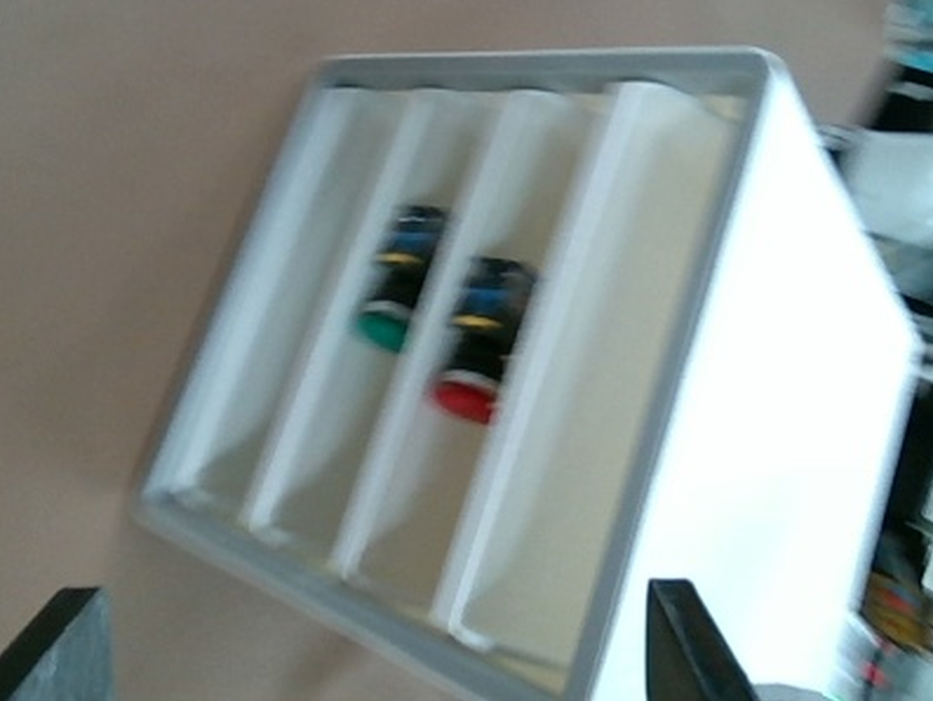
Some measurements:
Can you tell me whether the red-capped button @ (475, 356) is within 69 cm of the gripper's fingertips in a straight line?
Yes
Is a 20 cm forward movement of the gripper going to overshoot the green-capped button @ (393, 292) with the fingertips?
No
If the gripper moved straight forward, would it pass the green-capped button @ (393, 292) at a distance of more than 5 cm?
No
